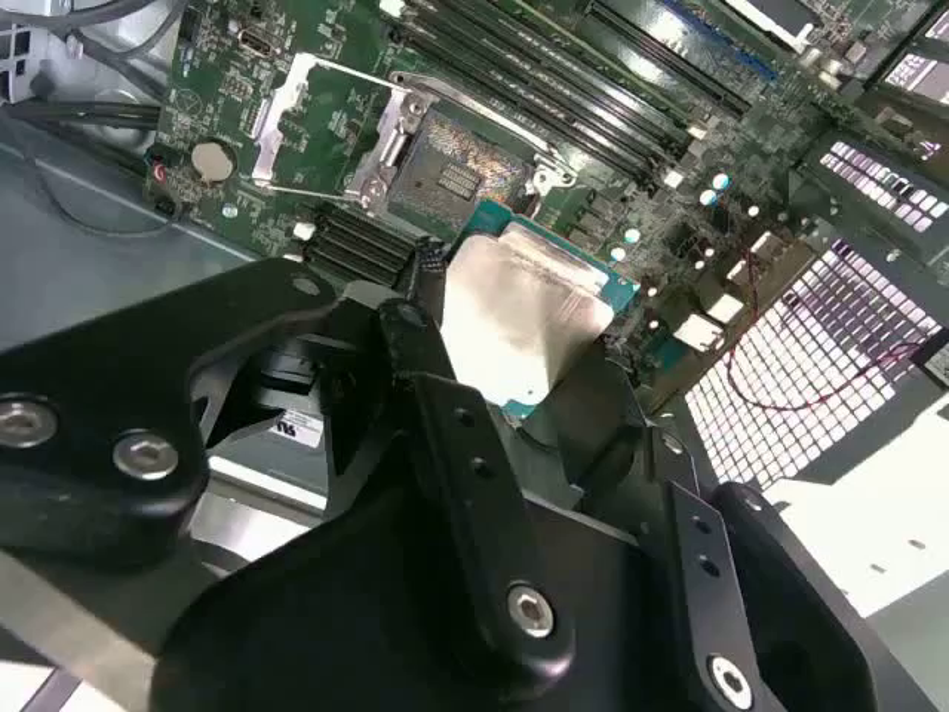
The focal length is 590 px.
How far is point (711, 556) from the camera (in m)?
0.086
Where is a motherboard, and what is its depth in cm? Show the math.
Pixel: (341, 132)
Edge pixels: (149, 193), (789, 193)
Size in the image = 789 - 149 = 640 px
Physical size ≈ 33.2 cm
Depth = focal length · physical size / size in the image = 590 · 33.2 / 640 = 30.6 cm
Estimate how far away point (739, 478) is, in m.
0.269
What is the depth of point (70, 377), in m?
0.064
